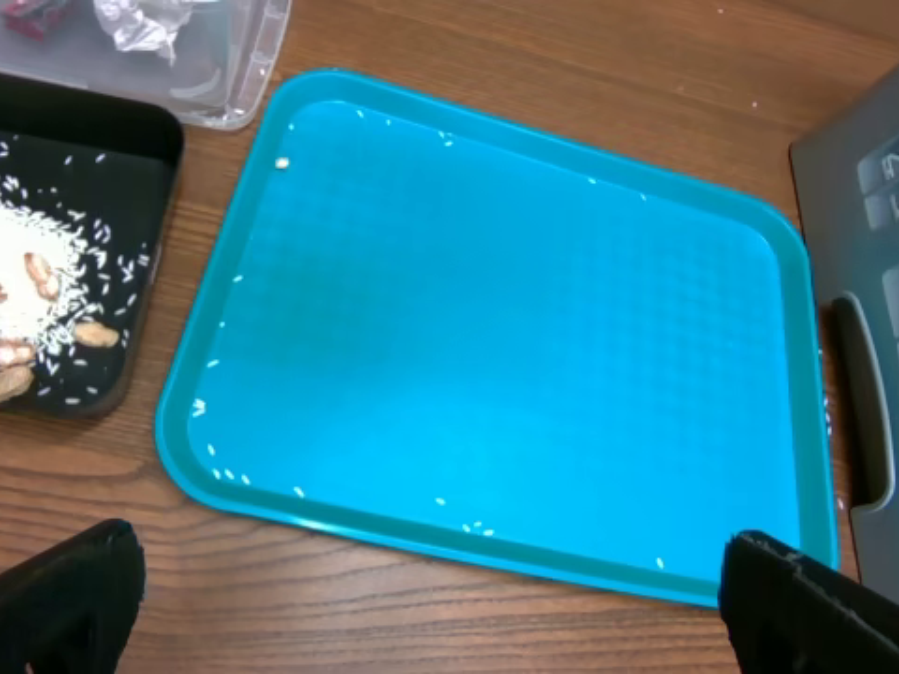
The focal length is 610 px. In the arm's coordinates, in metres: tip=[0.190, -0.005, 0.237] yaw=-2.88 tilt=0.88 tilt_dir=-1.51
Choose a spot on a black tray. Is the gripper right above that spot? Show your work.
Black tray: pixel (55, 122)
Where the gripper would land: (318, 579)
Error right in the picture ≈ -0.177 m
Error up in the picture ≈ 0.249 m
Picture right, in the arm's axes = (cos(yaw), sin(yaw)) = (cos(-2.88), sin(-2.88)) = (-0.966, -0.259)
Picture up, in the arm's axes = (-sin(yaw), cos(yaw)) = (0.259, -0.966)
Move = error right × picture right + error up × picture up = -0.177 × (-0.966, -0.259) + 0.249 × (0.259, -0.966) = (0.235, -0.195) m
New position = tip + move = (0.190, -0.005) + (0.235, -0.195) = (0.425, -0.200) m
Length of the move = √(0.235² + (-0.195)²) = 0.305 m
Lined up (within 0.02 m)? 0.305 ≥ 0.02, so no
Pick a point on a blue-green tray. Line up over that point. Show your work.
Blue-green tray: pixel (493, 382)
Where the gripper would land: (318, 579)
Error right in the picture ≈ 0.097 m
Error up in the picture ≈ 0.116 m
Picture right, in the arm's axes = (cos(yaw), sin(yaw)) = (cos(-2.88), sin(-2.88)) = (-0.966, -0.259)
Picture up, in the arm's axes = (-sin(yaw), cos(yaw)) = (0.259, -0.966)
Move = error right × picture right + error up × picture up = 0.097 × (-0.966, -0.259) + 0.116 × (0.259, -0.966) = (-0.064, -0.137) m
New position = tip + move = (0.190, -0.005) + (-0.064, -0.137) = (0.126, -0.142) m
Length of the move = √((-0.064)² + (-0.137)²) = 0.151 m
Lined up before the move (within 0.02 m)? 0.151 ≥ 0.02, so no
